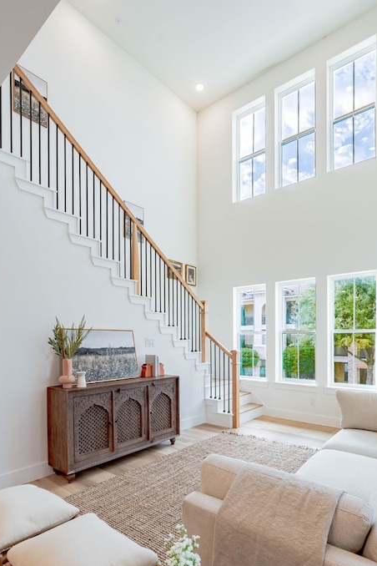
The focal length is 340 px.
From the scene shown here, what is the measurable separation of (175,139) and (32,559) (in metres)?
7.15

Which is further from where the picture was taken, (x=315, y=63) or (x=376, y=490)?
(x=315, y=63)

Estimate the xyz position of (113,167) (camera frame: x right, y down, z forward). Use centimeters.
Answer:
(-121, -187, 608)

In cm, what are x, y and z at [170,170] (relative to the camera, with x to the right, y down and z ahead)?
(-32, -215, 710)

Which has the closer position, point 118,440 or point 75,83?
point 118,440

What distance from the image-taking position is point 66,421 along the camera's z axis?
3234mm

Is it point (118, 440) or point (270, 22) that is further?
point (270, 22)

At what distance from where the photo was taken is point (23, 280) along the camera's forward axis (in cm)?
348

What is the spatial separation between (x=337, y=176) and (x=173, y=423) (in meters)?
4.42

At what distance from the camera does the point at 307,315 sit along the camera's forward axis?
18.4 ft

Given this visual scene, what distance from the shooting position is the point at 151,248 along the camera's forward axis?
5013mm

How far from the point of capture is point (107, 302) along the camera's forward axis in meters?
4.15

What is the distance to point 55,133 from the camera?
5.21 meters

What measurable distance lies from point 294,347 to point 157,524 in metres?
3.99

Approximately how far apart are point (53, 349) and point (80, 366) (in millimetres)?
331

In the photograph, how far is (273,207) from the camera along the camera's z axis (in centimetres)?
620

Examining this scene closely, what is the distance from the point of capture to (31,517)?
1616 mm

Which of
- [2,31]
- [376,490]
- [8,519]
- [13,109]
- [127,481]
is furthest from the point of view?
[13,109]

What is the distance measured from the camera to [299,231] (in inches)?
227

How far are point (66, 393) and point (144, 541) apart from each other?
154cm

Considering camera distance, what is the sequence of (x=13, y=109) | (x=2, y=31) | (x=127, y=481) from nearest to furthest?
1. (x=2, y=31)
2. (x=127, y=481)
3. (x=13, y=109)

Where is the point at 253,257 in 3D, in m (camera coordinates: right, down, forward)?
(1.23, -0.44, 6.38)

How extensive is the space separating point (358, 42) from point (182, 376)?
565 centimetres
